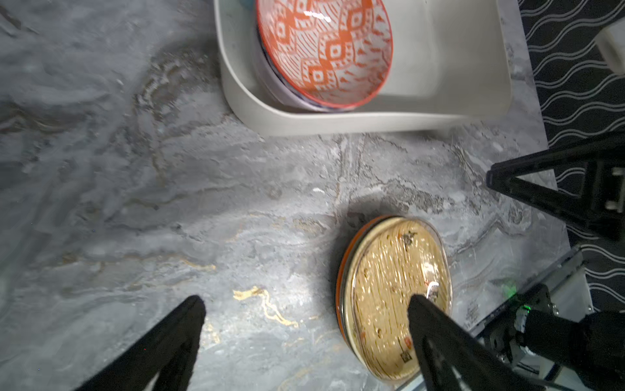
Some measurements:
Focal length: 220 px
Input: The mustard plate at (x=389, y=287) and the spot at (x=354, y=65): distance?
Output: Roughly 22 centimeters in a straight line.
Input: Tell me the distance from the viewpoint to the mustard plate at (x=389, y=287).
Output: Roughly 24 centimeters from the viewpoint.
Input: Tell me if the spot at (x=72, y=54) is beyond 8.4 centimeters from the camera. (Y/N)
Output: Y
